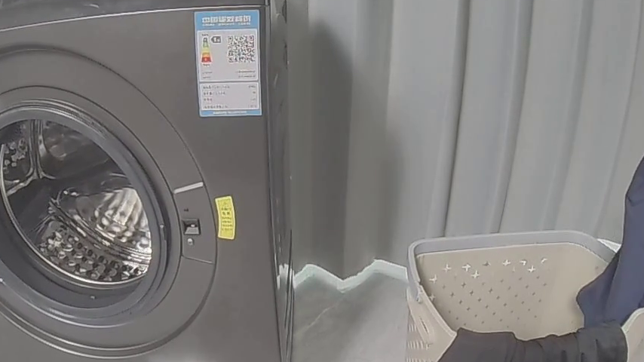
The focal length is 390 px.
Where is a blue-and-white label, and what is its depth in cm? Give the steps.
Position in the image: (230, 67)
Opposite edges: (226, 10), (229, 116)
Apparent size = √((229 - 226)² + (116 - 10)²) = 106 px
True size ≈ 11.1 cm
Depth = focal length · true size / apparent size = 390 · 11.1 / 106 = 40.8 cm
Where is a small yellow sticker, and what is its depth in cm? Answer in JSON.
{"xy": [225, 204], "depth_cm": 44.7}
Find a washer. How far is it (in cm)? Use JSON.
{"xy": [84, 71], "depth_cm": 39.4}
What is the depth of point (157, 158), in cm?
43.4
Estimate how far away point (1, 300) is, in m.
0.50
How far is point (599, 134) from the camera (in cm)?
105.5
